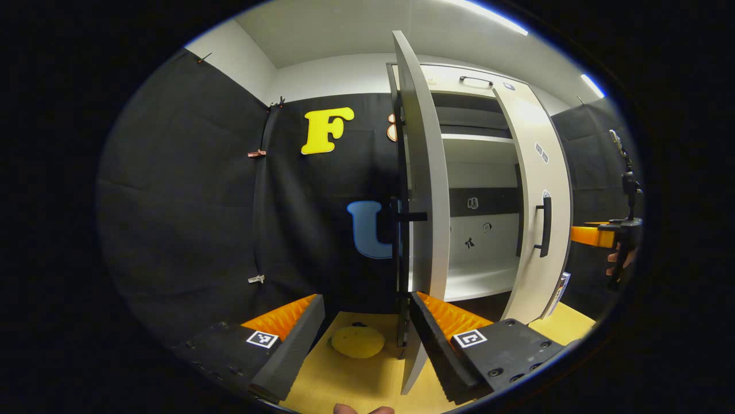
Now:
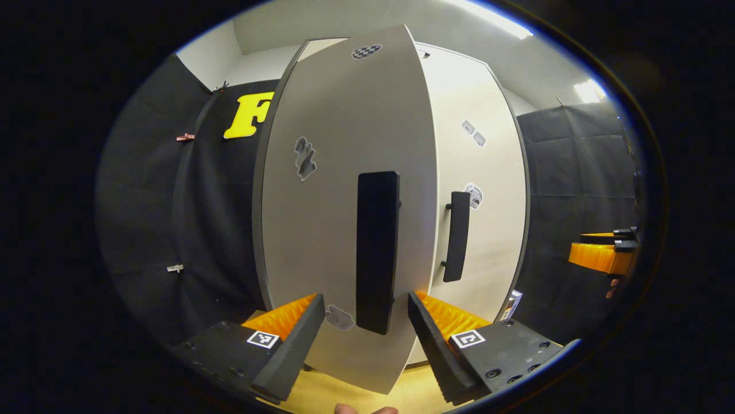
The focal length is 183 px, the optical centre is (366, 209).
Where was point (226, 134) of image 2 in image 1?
[303, 150]
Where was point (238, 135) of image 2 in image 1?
[316, 151]
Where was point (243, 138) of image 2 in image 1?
[323, 154]
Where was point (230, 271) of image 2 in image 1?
[317, 277]
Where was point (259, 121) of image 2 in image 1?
[335, 137]
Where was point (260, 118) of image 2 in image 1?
[337, 135]
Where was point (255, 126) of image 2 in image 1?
[333, 142]
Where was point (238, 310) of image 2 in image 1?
hidden
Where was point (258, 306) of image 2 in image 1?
[342, 308]
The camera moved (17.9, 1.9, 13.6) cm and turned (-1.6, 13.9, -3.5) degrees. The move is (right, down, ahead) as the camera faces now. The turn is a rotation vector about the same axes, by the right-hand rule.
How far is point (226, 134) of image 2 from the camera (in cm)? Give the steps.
Match in image 1: (303, 150)
Lens distortion: too large to triangulate
Depth by eye: about 64.2 cm
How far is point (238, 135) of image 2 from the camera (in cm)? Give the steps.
Match in image 1: (316, 151)
Lens distortion: too large to triangulate
Depth by eye: about 66.6 cm
